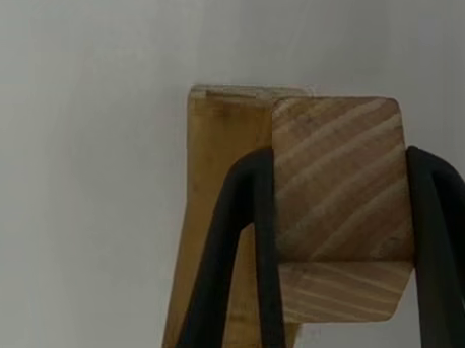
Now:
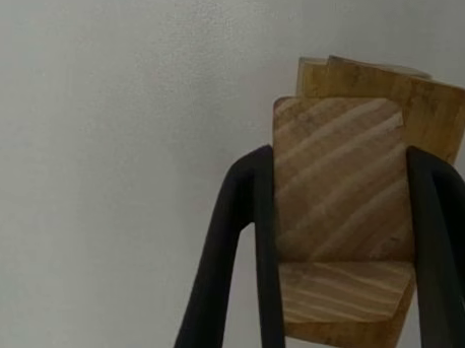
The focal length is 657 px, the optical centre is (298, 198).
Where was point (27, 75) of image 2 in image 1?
out of view
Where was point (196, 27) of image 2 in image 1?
[96, 56]
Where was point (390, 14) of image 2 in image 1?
[283, 36]
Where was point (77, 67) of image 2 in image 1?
out of view
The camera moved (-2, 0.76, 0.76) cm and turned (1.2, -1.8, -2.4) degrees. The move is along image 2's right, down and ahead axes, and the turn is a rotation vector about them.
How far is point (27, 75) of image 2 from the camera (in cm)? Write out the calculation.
Match in image 1: out of view, so can't triangulate
Depth by eye ≈ 16.8 cm
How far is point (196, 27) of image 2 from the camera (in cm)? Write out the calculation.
Match in image 1: (96, 56)
Lens distortion: small
Without the rotation = (96, 56) rotated by (-1.2, 1.8, 2.4) degrees = (125, 64)
Disparity in x = 125 − 196 = -71 px
Pixels from centre = 125 − 298 = -173 px
Depth = (focal length × move right − pixels from centre × move ahead) / disparity = (657 × (-2) − (-173) × 0.76) / (-71) = (-1314 − (-131.48)) / (-71) = -1182.52 / (-71) = 16.7 cm
